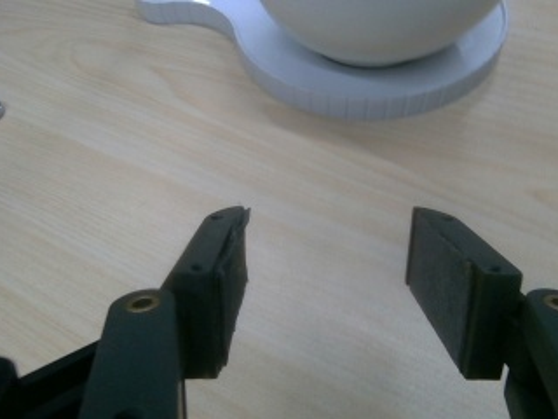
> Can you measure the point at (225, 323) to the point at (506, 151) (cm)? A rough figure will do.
17 cm
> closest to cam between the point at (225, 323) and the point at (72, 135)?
the point at (225, 323)
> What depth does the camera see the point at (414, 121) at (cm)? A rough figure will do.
20 cm
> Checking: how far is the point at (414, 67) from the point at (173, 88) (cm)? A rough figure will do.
14 cm
